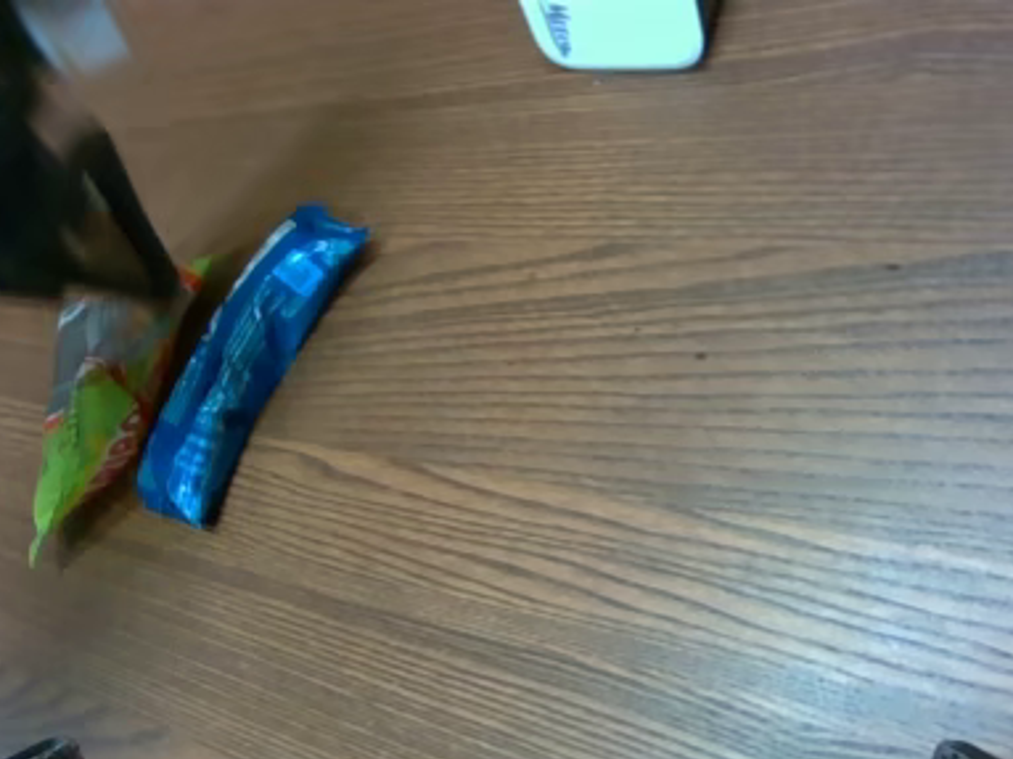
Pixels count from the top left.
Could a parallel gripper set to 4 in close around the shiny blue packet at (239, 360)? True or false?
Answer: True
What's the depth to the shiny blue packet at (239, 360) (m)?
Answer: I'd estimate 0.457 m.
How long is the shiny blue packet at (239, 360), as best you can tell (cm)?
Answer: Roughly 18.6 cm.
